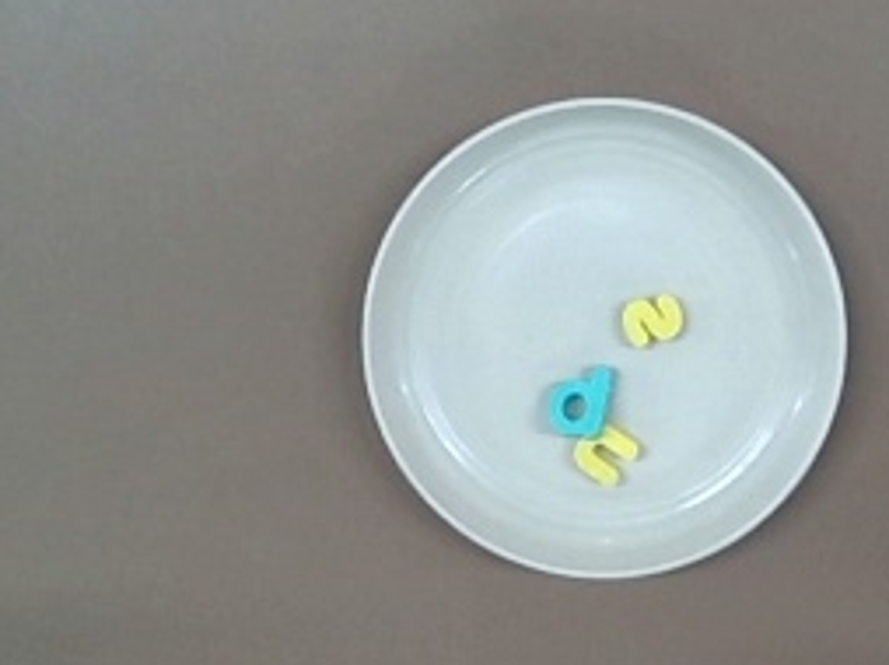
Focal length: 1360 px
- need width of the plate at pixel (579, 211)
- Roughly 19.7 cm
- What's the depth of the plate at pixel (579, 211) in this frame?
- Roughly 56.4 cm
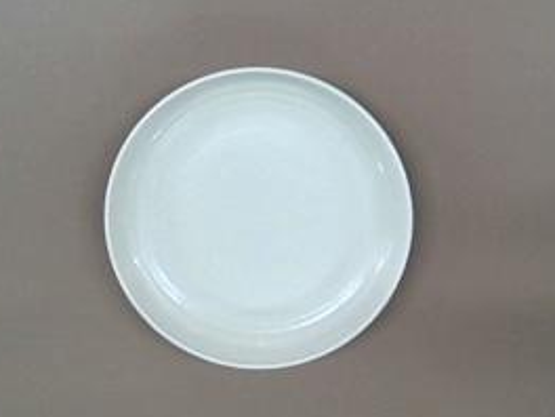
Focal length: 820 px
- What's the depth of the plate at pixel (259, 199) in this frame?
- Roughly 54.1 cm
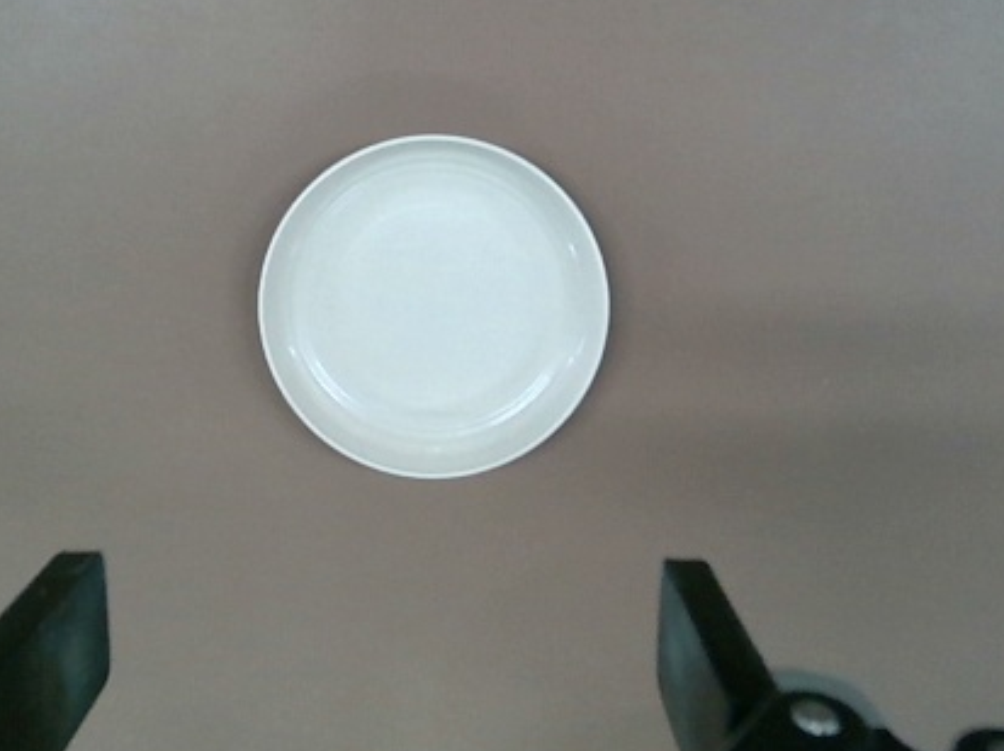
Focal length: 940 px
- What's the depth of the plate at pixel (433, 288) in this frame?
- Roughly 54.9 cm
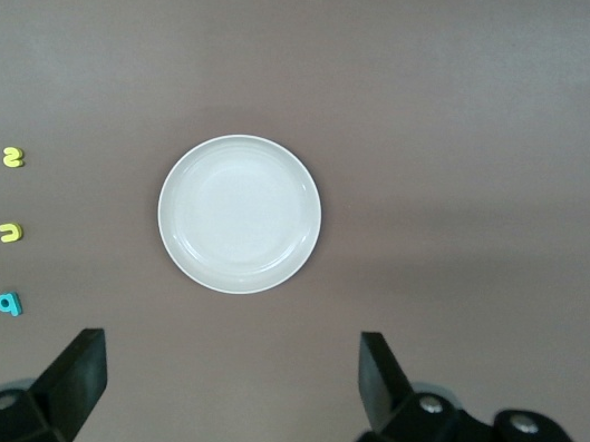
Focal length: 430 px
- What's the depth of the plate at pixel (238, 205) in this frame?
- Roughly 54.2 cm
